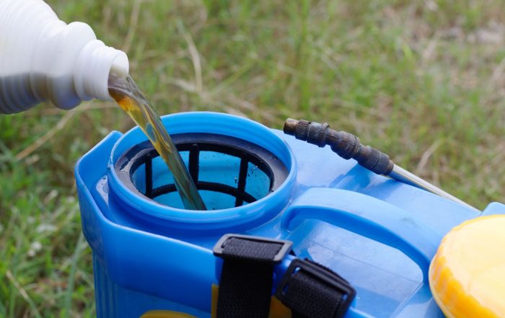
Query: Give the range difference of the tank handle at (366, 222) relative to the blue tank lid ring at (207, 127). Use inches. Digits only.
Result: -4.5
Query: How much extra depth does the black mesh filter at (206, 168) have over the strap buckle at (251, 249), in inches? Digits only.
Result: 6.2
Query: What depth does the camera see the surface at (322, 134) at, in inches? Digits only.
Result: 28.7
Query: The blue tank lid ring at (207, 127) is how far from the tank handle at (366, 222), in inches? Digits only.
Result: 6.6
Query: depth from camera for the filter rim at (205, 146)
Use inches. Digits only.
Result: 30.1
